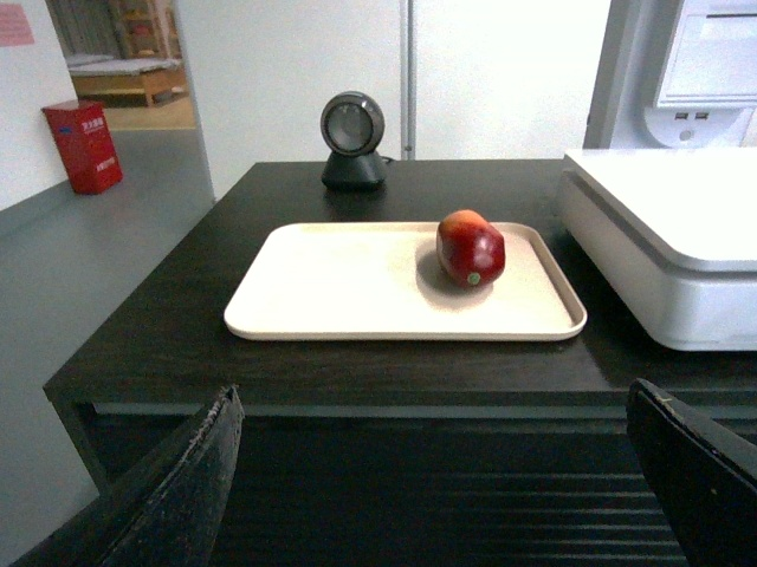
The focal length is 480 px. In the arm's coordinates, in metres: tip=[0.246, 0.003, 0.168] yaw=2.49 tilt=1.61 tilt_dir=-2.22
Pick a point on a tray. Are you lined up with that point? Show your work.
Tray: at (329, 280)
Spot straight below the gripper: below the picture
Gap right in the picture ≈ -0.070 m
Gap up in the picture ≈ 0.345 m
Picture right, in the arm's axes = (cos(yaw), sin(yaw)) = (cos(2.49), sin(2.49)) = (-0.795, 0.606)
Picture up, in the arm's axes = (-sin(yaw), cos(yaw)) = (-0.606, -0.795)
Move = gap right * picture right + gap up * picture up = -0.070 * (-0.795, 0.606) + 0.345 * (-0.606, -0.795) = (-0.153, -0.317) m
Target = tip + move = (0.246, 0.003) + (-0.153, -0.317) = (0.093, -0.314) m
Distance to move = sqrt((-0.153)^2 + (-0.317)^2) = 0.352 m
Lined up (within 0.02 m)? 0.352 >= 0.02, so no
